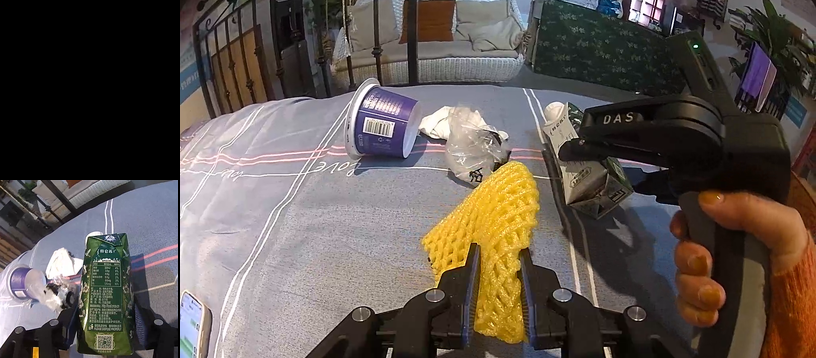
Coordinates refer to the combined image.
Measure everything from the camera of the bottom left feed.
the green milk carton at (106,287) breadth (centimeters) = 4.3
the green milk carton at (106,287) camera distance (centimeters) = 9.7
